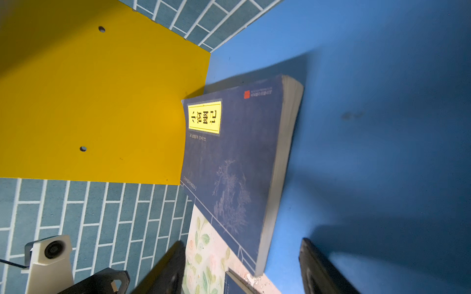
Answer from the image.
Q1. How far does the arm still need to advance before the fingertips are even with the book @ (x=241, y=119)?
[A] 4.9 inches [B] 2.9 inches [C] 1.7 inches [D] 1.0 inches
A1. B

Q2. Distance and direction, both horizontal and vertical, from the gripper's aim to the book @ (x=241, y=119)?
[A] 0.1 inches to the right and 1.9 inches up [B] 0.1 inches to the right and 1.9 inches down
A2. A

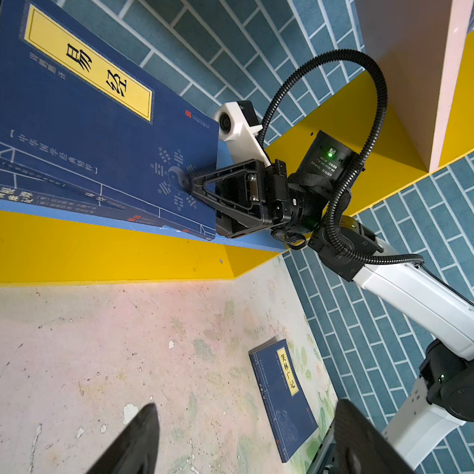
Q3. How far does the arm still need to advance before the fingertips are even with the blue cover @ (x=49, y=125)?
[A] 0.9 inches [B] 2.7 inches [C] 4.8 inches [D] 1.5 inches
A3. C

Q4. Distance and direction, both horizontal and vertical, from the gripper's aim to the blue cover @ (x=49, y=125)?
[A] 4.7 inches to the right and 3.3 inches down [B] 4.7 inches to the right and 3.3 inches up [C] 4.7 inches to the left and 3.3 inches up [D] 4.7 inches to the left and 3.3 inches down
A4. C

